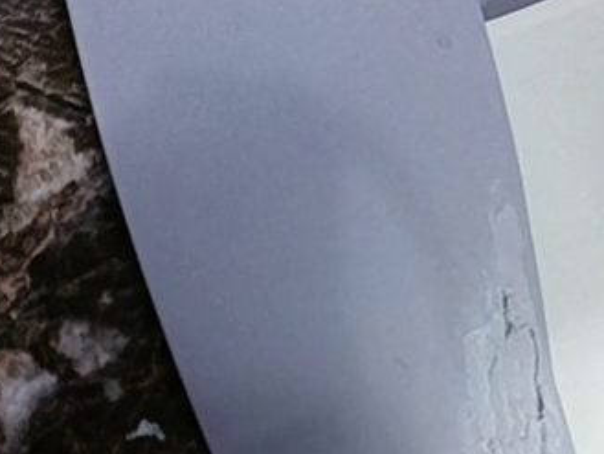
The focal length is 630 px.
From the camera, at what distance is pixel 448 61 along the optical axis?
135 mm

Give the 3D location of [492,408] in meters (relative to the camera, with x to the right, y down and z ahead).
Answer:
(0.041, 0.040, 0.128)

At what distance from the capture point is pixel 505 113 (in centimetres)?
14.3

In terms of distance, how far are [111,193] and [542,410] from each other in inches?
4.25

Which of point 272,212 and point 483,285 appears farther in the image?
point 483,285

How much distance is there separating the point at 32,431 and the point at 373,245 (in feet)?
0.23

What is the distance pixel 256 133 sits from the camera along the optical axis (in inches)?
4.26

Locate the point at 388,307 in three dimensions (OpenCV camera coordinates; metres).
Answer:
(0.016, 0.015, 0.117)

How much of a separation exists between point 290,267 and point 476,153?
5.4 centimetres

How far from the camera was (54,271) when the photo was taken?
8.9cm

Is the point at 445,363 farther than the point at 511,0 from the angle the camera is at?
No

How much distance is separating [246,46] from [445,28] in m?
0.05

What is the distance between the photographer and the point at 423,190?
0.412ft

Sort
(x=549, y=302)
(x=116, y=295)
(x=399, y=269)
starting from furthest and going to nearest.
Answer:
(x=549, y=302), (x=399, y=269), (x=116, y=295)

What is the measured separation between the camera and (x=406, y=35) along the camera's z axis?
13.0 centimetres

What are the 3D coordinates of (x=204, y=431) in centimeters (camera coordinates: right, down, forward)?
(-1.6, 3.2, 9.7)

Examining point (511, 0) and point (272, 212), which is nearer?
point (272, 212)

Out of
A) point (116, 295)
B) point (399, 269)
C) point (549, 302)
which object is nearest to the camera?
point (116, 295)

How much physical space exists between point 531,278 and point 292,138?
68mm

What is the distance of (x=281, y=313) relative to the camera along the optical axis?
0.11m

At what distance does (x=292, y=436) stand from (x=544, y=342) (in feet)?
0.23

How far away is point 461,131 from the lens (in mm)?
134

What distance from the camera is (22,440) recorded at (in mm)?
83
